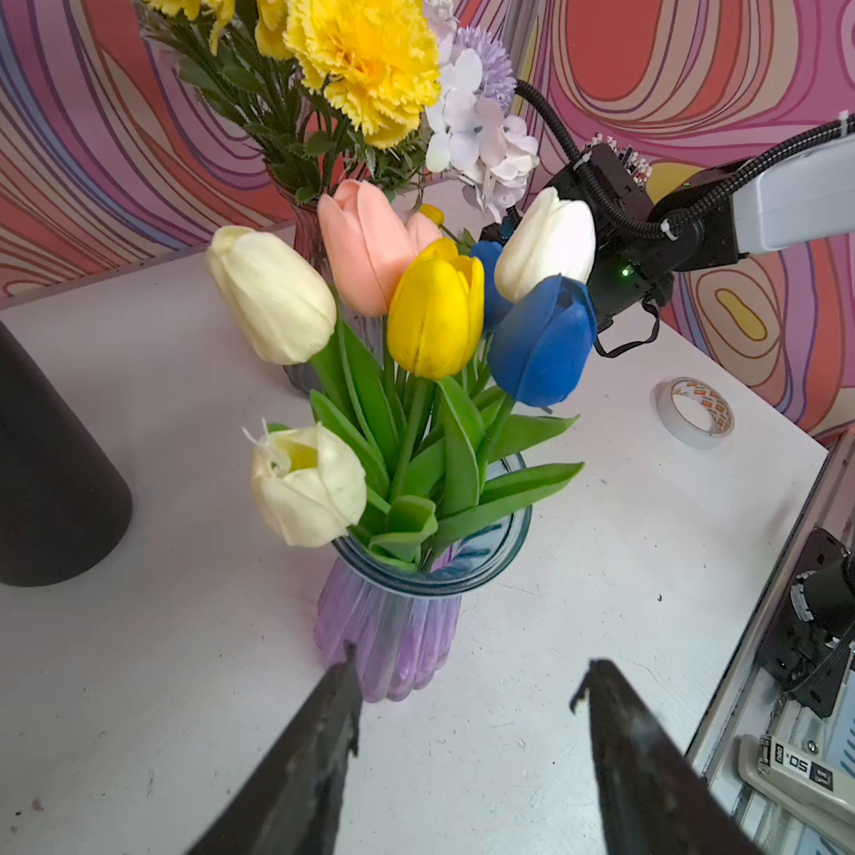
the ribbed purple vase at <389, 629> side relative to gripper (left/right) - left
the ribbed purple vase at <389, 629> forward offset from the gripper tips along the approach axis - 5.2 in
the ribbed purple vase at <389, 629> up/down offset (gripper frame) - 5.4 in down
